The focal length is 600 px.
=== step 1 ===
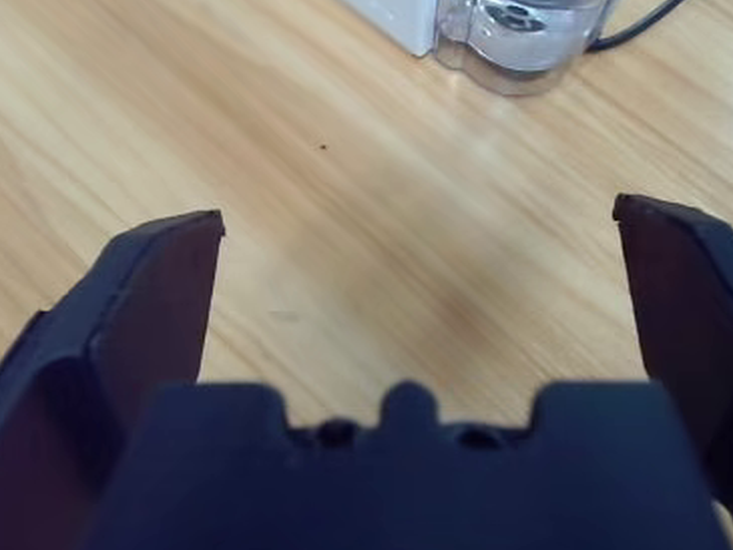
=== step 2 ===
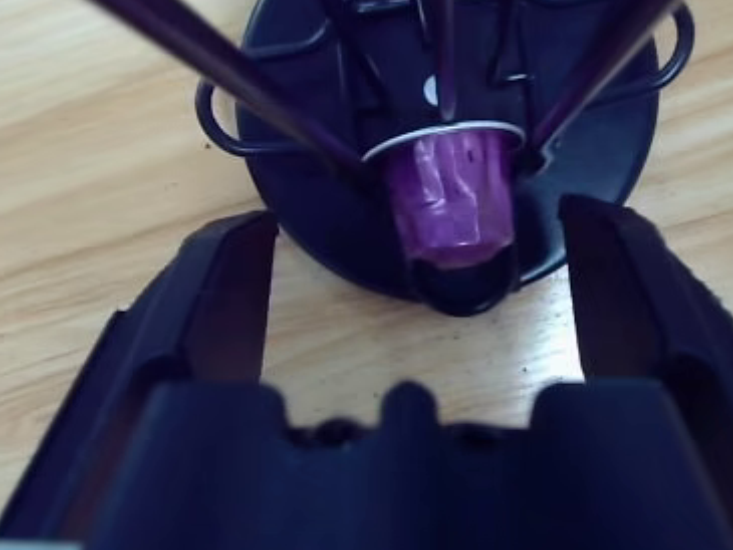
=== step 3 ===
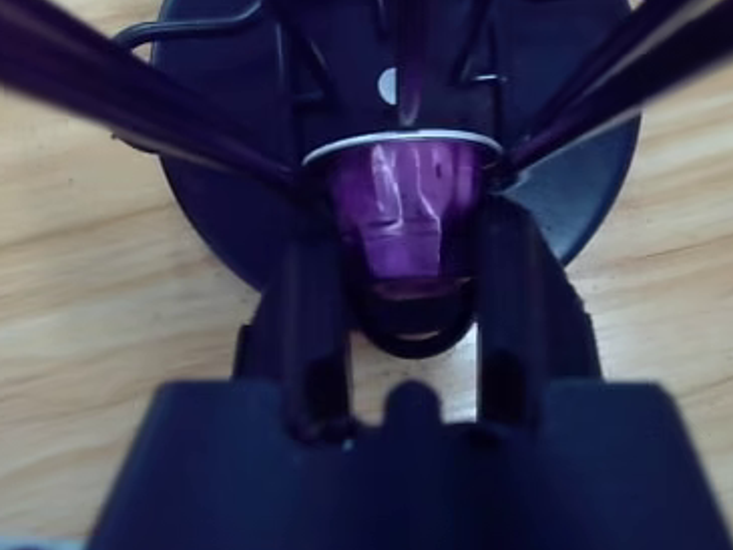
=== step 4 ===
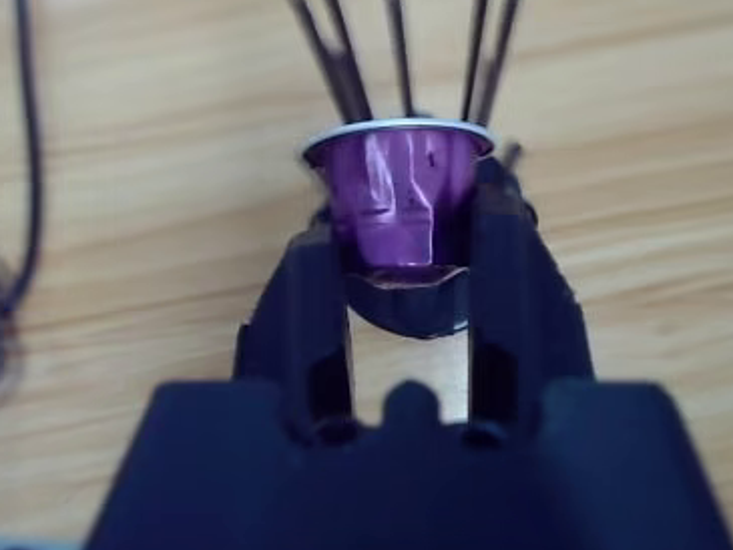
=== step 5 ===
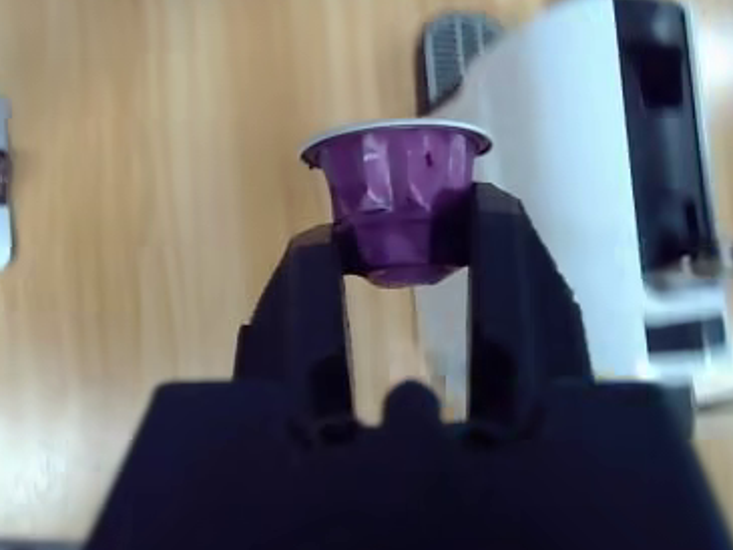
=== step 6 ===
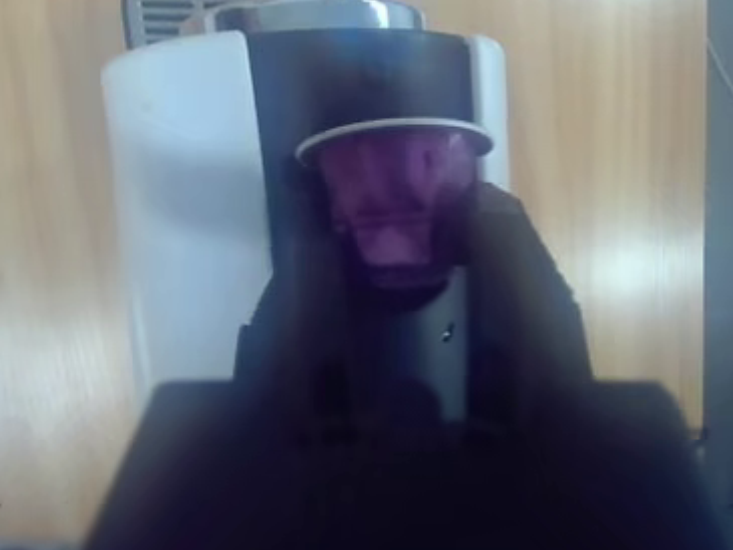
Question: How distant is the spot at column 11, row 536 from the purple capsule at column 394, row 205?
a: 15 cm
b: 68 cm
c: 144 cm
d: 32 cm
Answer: d

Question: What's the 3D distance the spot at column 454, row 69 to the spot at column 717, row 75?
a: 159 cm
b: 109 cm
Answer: a

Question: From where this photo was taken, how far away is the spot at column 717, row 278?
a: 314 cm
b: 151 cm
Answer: b

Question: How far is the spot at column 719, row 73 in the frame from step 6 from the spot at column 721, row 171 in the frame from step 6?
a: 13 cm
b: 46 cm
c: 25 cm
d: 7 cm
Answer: c

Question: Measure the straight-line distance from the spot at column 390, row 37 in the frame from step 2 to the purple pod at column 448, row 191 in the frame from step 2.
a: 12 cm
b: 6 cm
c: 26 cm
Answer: b

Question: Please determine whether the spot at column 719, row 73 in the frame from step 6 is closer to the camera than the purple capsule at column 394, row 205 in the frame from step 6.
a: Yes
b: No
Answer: b

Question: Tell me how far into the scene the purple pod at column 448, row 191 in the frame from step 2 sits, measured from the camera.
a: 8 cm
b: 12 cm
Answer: b

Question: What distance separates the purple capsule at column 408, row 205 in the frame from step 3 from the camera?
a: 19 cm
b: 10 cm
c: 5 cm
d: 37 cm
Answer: b

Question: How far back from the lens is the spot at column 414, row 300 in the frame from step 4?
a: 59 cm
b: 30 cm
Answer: b

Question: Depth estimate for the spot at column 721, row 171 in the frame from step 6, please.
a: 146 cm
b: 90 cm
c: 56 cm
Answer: a

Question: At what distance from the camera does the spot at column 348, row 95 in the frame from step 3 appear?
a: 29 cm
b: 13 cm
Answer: b

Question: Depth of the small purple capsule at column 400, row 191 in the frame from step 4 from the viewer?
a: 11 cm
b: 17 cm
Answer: a

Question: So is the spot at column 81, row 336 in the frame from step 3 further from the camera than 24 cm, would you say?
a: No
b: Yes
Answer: a

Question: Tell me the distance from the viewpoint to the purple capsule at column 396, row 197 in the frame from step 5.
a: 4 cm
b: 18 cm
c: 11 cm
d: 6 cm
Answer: c

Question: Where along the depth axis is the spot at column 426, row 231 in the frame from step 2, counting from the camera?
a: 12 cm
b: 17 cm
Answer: a

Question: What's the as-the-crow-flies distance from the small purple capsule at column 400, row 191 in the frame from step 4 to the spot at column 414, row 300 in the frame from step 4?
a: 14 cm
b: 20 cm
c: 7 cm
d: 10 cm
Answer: b

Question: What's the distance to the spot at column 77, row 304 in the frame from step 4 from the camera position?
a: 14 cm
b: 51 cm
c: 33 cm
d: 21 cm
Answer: c

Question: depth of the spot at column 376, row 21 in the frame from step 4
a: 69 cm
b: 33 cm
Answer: b

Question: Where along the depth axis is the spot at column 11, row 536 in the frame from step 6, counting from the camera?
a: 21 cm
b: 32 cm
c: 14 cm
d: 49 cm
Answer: b

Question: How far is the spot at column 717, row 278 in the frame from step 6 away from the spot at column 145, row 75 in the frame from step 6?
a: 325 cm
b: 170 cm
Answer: b

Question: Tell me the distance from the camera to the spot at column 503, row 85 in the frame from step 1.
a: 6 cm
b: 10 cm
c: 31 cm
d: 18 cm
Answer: c

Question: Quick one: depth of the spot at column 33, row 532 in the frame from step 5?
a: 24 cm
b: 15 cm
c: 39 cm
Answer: c

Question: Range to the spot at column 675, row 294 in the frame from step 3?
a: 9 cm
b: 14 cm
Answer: b

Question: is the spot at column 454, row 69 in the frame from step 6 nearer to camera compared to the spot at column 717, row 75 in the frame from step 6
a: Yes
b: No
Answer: a

